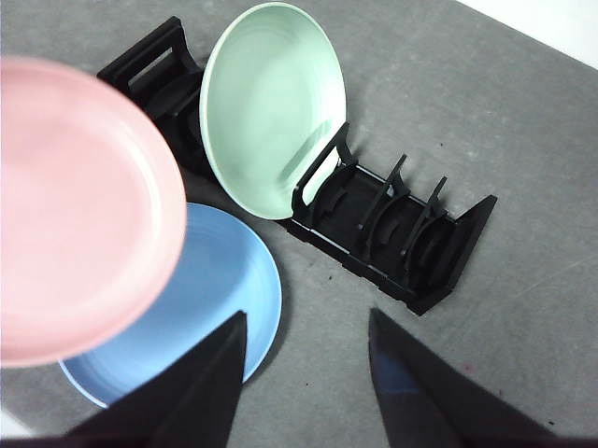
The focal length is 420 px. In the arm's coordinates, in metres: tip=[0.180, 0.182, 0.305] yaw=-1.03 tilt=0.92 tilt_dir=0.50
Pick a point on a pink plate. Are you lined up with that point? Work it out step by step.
Pink plate: at (79, 206)
Where the gripper would land if lowered straight down: (286, 426)
Error right in the picture ≈ -0.158 m
Error up in the picture ≈ 0.131 m
Picture right, in the arm's axes = (cos(yaw), sin(yaw)) = (cos(-1.03), sin(-1.03)) = (0.515, -0.857)
Picture up, in the arm's axes = (-sin(yaw), cos(yaw)) = (0.857, 0.515)
Move = error right × picture right + error up × picture up = -0.158 × (0.515, -0.857) + 0.131 × (0.857, 0.515) = (0.031, 0.203) m
New position = tip + move = (0.180, 0.182) + (0.031, 0.203) = (0.211, 0.385) m
Distance to move = √(0.031² + 0.203²) = 0.205 m
Lined up (within 0.02 m)? 0.205 ≥ 0.02, so no
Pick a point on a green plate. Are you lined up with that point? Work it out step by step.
Green plate: at (272, 106)
Where the gripper would land if lowered straight down: (286, 426)
Error right in the picture ≈ -0.025 m
Error up in the picture ≈ 0.281 m
Picture right, in the arm's axes = (cos(yaw), sin(yaw)) = (cos(-1.03), sin(-1.03)) = (0.515, -0.857)
Picture up, in the arm's axes = (-sin(yaw), cos(yaw)) = (0.857, 0.515)
Move = error right × picture right + error up × picture up = -0.025 × (0.515, -0.857) + 0.281 × (0.857, 0.515) = (0.228, 0.166) m
New position = tip + move = (0.180, 0.182) + (0.228, 0.166) = (0.408, 0.348) m
Distance to move = √(0.228² + 0.166²) = 0.282 m
Lined up (within 0.02 m)? 0.282 ≥ 0.02, so no
